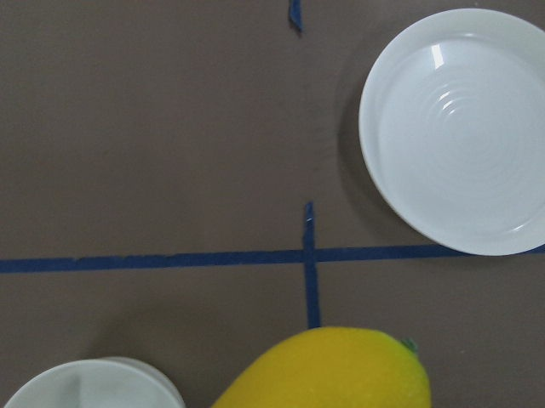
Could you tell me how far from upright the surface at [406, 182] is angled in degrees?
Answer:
85 deg
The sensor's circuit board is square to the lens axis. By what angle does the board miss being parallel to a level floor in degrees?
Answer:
5 deg
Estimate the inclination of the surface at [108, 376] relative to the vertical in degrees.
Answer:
64 deg
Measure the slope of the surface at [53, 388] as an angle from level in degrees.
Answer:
60 deg
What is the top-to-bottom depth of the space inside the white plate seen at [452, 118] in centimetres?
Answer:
1.1 cm
